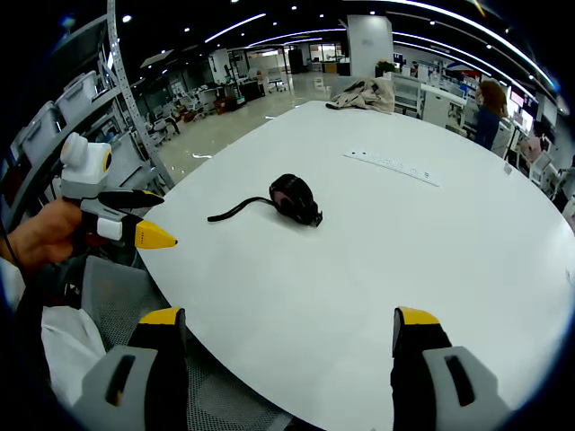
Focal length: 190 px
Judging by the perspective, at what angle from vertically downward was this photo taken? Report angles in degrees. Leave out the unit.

43

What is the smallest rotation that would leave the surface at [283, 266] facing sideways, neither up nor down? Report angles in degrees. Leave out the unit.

90

